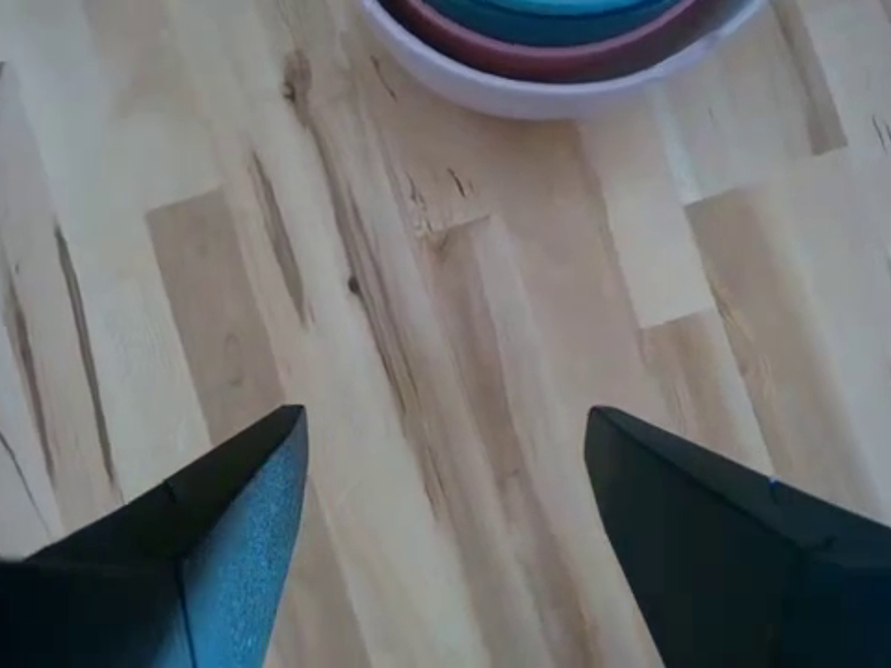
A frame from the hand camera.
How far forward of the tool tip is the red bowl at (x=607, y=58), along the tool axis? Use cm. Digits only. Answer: 14.1
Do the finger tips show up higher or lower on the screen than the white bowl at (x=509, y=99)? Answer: lower
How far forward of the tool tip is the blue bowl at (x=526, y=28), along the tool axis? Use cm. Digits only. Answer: 13.8
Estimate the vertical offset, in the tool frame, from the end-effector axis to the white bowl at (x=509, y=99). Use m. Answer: up: 0.060
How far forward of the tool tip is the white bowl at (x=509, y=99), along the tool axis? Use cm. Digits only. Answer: 14.7
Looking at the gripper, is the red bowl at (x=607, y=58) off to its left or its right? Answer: right
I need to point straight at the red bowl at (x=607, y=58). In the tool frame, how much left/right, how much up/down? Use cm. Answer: right: 6.6; up: 7.4
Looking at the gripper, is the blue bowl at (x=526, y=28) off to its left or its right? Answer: right
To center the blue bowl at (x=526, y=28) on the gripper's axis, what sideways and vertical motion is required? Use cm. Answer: right: 3.5; up: 8.3
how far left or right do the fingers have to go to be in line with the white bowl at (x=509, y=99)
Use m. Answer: right: 0.032
